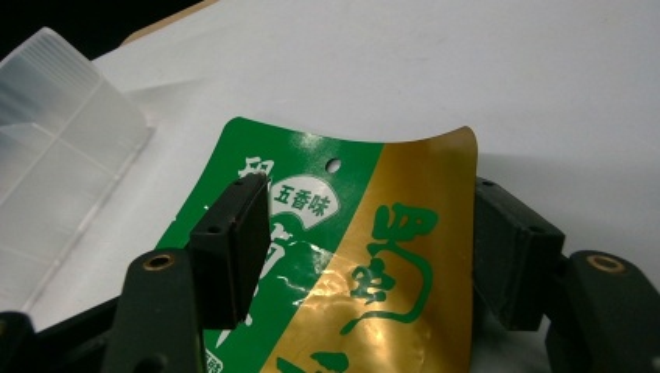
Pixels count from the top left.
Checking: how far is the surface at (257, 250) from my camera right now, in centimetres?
about 9.1 centimetres
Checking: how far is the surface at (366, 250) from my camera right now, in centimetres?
about 12.4 centimetres
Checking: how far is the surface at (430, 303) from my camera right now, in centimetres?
about 10.4 centimetres
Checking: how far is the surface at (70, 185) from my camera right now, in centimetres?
about 23.8 centimetres
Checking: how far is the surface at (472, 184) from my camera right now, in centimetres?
about 9.1 centimetres
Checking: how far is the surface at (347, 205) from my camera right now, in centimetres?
about 13.8 centimetres
